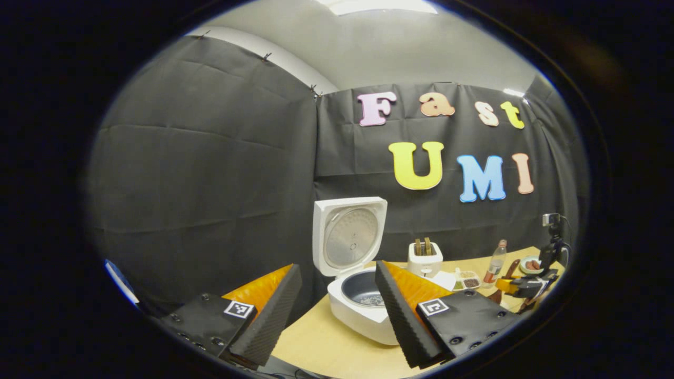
The spot at (306,216) farther than the spot at (410,291) by? Tell me briefly.

I'd say 104.8 centimeters.

Estimate, in the real 3D scene, the distance from the spot at (202,242) to the spot at (410,291). Tell me briefly.

Roughly 75.7 centimeters.

Tell me how far into the scene the spot at (420,221) sits, measured from the camera. Tell me briefly.

92.7 centimeters from the camera.

Roughly how much farther back than the spot at (213,267) is the spot at (294,85)? Tell me briefly.

55.8 centimeters farther.

Hey, which is nearer the camera, the spot at (202,242) or the spot at (315,193)? Tell me briefly.

Going with the spot at (202,242).

Next, the distance between the spot at (294,85) and the spot at (315,193). Tell me briefly.

103.5 centimeters or so.

